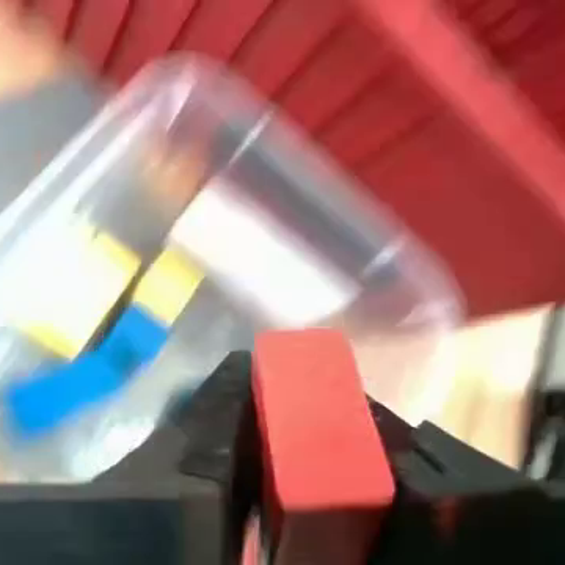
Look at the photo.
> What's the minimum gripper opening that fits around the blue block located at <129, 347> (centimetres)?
2.9 centimetres
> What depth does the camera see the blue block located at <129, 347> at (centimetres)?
30.3 centimetres
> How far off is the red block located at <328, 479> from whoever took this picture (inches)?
2.4 inches
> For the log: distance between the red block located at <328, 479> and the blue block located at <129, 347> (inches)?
9.9 inches
